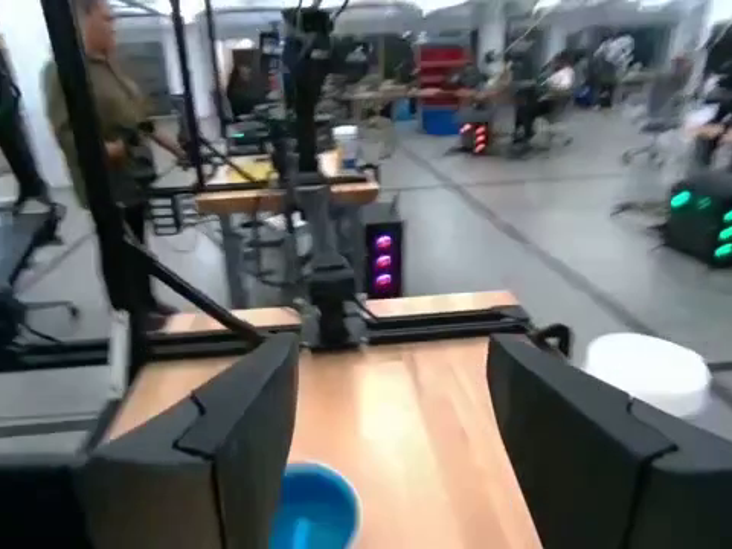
how far apart the surface at (464,153) and the blue bowl seen at (311,504)
=> 7.13 m
how far apart the surface at (148,253) and the surface at (241,144)
=> 2.11 m
how far apart the surface at (459,327) and the surface at (598,142)
=> 6.52 m
how far apart the surface at (600,203) and the surface at (677,237)
=> 1.25 m
hey which is further back, the blue bowl seen at (311,504) or the surface at (677,237)
=> The surface at (677,237)
